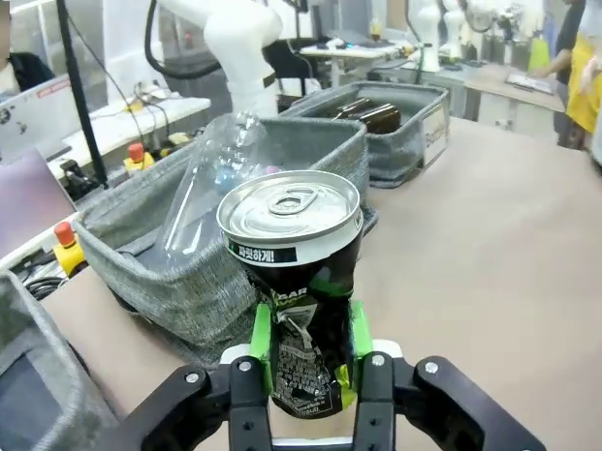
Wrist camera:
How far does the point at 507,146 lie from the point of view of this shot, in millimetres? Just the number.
610
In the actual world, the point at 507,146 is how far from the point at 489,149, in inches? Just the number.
2
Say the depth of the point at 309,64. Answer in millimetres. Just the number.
2350
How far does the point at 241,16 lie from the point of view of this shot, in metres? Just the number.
0.66
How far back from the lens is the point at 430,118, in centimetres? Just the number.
53
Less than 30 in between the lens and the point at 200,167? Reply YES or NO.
YES
